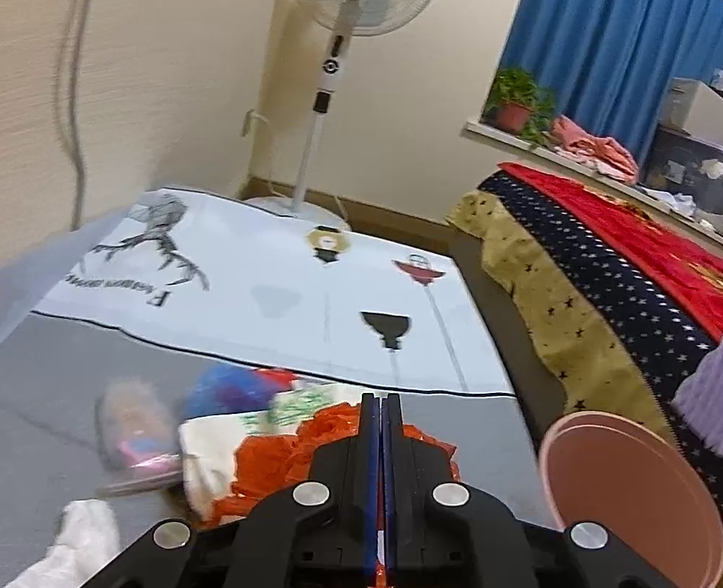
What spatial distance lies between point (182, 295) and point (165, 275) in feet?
0.134

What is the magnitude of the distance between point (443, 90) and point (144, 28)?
1299 mm

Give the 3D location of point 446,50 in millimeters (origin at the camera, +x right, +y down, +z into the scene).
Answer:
(297, -880, 1419)

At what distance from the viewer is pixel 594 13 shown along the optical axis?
1832mm

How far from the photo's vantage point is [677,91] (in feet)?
6.180

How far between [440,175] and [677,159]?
5.074ft

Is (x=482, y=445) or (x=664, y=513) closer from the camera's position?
(x=482, y=445)

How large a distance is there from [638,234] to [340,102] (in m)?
1.107

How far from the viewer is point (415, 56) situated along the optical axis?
1.423m

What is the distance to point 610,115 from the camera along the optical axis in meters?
2.110

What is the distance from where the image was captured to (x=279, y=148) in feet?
5.108

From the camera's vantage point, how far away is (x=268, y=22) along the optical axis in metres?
1.084

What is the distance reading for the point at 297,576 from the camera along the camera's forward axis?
65mm

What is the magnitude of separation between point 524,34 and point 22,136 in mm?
2336

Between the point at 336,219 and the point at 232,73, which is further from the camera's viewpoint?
the point at 336,219

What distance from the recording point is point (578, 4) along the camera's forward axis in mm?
1828

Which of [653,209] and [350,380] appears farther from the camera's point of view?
[653,209]

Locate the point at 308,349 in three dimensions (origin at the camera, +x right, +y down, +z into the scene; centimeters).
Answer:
(-5.0, 5.2, 41.5)

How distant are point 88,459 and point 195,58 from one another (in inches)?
24.90

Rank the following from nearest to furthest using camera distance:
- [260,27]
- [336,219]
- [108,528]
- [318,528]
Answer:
[318,528] → [108,528] → [260,27] → [336,219]

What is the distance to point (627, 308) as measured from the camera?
56.4cm

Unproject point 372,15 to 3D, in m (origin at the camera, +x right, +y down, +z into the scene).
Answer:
(0.024, -0.828, 1.140)

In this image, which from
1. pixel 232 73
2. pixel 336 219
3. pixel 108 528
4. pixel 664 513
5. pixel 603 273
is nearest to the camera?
pixel 108 528
